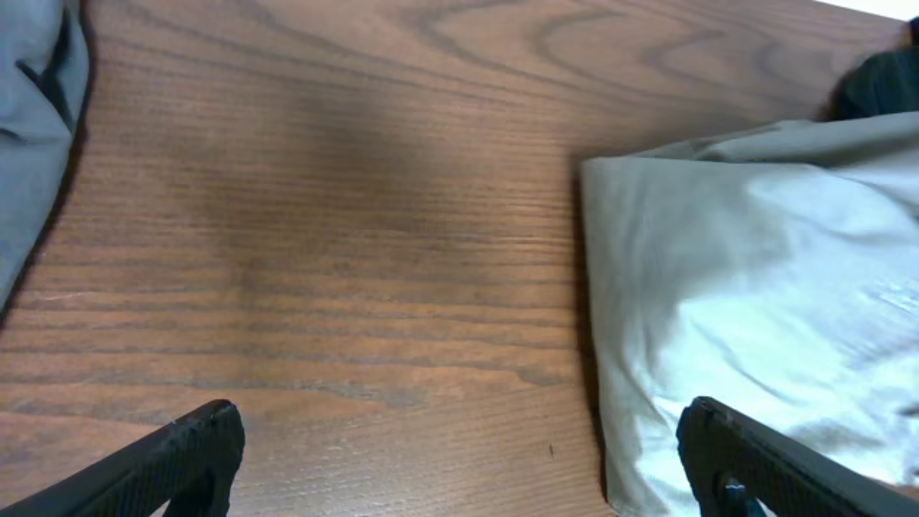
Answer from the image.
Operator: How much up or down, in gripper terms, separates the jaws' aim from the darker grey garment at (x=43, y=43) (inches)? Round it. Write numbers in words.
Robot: Up by three inches
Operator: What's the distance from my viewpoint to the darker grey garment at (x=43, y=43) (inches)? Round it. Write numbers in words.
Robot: Nine inches
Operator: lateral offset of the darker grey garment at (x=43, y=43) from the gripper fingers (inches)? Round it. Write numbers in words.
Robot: Left by eight inches
